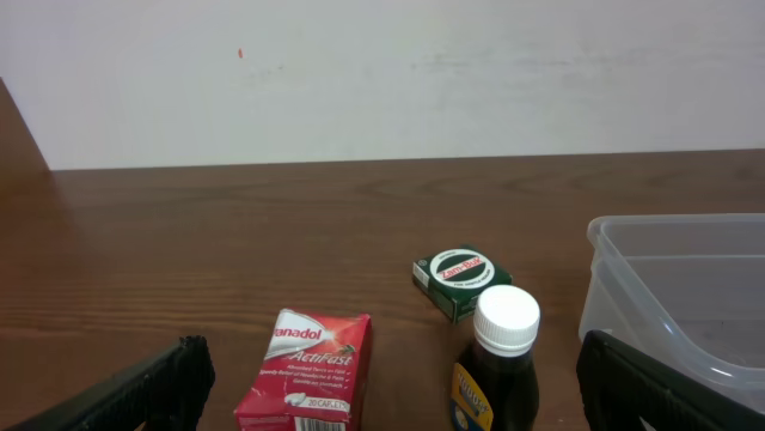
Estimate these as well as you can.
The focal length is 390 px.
how do i move the hand so it points straight at the bottle at [495, 389], left/right and up/down
Measure in cm.
right 5.6cm, down 9.2cm

does the gripper need to shift right to line up with the white cap at [506, 321]
Reply YES or NO.
YES

Is the gap between the fingertips and the small green box at [456, 273] smaller than 20cm? Reply YES or NO.
NO

